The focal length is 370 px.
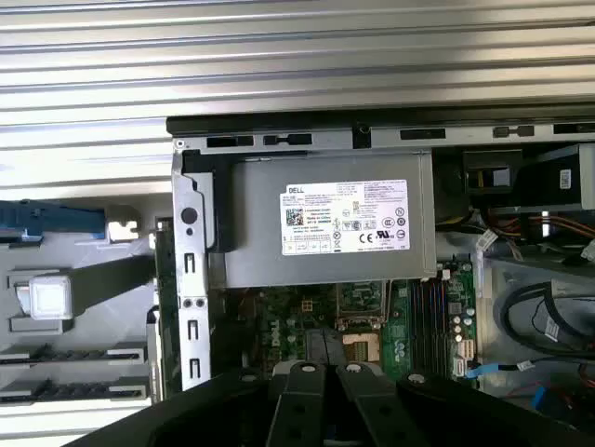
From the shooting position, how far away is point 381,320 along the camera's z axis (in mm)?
363

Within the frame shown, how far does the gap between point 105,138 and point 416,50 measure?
33.3cm

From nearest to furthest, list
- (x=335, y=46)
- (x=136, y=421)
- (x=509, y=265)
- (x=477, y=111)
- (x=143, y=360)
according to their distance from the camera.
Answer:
(x=136, y=421)
(x=477, y=111)
(x=509, y=265)
(x=143, y=360)
(x=335, y=46)

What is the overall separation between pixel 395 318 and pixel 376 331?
0.024 metres

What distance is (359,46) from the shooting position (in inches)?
14.83

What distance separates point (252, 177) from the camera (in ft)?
0.730

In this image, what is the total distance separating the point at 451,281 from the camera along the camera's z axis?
1.206 ft

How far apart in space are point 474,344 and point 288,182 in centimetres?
27.5

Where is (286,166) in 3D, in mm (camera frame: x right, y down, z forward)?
(-7, -37, 223)

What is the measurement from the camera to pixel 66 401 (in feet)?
1.242

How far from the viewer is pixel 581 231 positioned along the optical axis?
0.354 m

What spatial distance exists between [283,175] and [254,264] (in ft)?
0.186

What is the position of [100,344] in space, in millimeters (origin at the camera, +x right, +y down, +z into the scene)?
(-202, 119, 373)

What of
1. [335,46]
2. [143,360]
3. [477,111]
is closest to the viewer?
[477,111]

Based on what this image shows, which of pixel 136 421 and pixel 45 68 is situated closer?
pixel 136 421

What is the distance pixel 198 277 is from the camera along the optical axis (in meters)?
0.208

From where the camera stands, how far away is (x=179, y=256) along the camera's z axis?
0.207m

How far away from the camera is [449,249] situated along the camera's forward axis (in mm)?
378

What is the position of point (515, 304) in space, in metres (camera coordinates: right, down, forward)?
(0.228, 0.080, 0.382)

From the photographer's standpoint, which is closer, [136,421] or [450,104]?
[136,421]

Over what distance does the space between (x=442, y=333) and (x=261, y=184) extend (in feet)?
0.830

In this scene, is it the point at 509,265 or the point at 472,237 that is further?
the point at 472,237

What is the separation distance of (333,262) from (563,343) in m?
0.311
